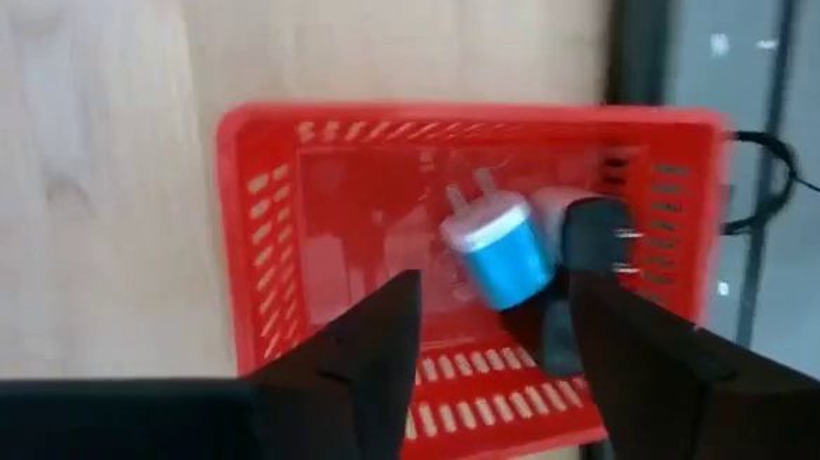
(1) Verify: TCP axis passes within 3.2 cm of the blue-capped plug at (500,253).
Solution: Yes
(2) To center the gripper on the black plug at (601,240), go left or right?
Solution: Confirmed: right.
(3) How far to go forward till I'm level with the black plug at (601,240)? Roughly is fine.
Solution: 5 cm ahead.
